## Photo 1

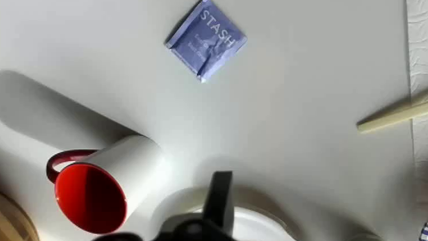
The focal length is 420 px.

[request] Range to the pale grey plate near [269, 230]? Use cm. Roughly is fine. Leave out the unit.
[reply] 54
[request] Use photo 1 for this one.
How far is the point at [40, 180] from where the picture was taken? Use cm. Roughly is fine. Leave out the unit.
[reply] 65
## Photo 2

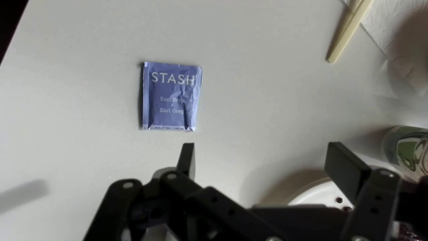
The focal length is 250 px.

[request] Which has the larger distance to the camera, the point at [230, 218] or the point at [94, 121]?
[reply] point at [94, 121]
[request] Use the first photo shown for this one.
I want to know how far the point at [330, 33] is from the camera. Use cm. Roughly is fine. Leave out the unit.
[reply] 44
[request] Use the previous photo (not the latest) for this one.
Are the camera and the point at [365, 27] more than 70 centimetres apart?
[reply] No.
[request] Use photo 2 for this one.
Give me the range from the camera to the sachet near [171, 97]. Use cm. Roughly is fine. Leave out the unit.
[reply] 28
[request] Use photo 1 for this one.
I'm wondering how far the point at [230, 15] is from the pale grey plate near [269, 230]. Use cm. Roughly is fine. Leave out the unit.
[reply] 27
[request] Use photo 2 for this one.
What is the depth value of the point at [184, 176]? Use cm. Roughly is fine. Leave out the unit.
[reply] 12
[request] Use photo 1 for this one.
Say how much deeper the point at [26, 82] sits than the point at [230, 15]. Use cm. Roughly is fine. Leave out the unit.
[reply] 13
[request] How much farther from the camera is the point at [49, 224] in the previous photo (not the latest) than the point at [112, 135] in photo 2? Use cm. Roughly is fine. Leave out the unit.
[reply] 39
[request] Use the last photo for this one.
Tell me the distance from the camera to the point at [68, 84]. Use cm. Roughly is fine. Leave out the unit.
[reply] 26
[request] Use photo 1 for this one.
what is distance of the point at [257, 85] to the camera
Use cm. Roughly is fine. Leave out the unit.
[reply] 48
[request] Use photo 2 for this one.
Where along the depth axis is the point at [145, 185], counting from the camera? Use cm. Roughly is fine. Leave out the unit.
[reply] 12
